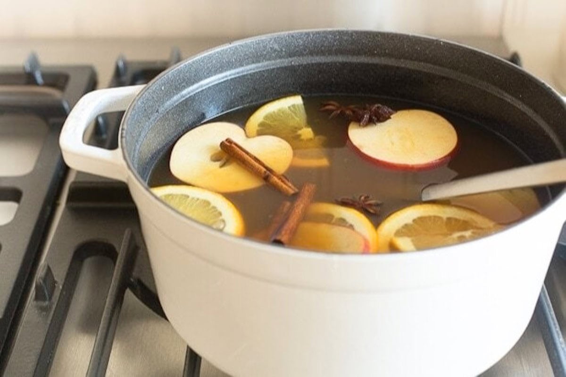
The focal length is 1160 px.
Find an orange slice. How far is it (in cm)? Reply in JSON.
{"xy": [431, 227], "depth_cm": 66.2}
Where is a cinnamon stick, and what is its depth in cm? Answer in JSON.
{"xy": [257, 167], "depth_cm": 70.5}
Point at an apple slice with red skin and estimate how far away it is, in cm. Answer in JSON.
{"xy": [405, 140], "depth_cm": 73.3}
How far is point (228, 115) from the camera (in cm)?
76.2
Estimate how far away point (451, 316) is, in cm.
59.4
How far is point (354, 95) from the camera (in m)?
0.774
